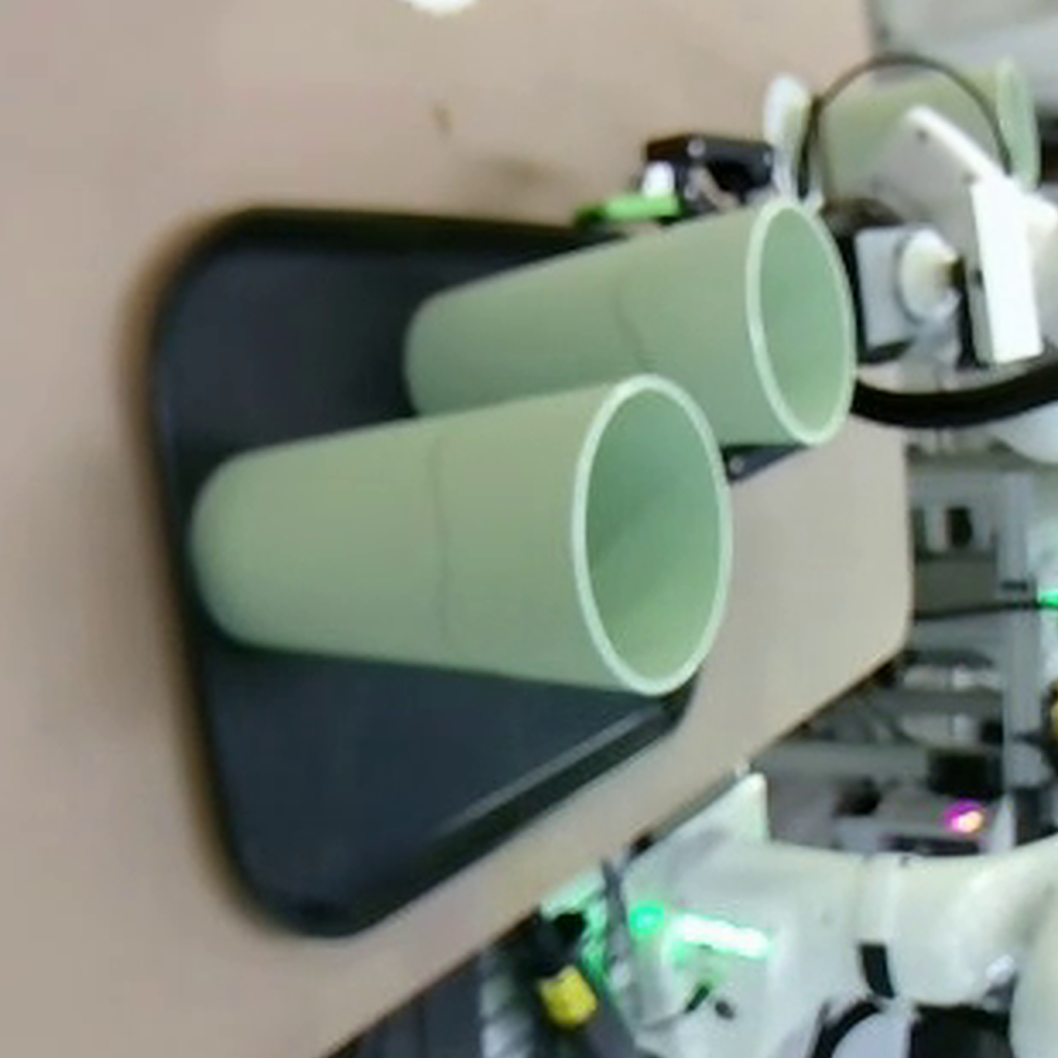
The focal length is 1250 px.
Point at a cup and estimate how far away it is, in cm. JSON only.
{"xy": [542, 535], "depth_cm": 30.6}
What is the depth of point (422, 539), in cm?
32.9
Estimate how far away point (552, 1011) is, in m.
0.81
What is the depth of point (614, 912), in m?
0.91
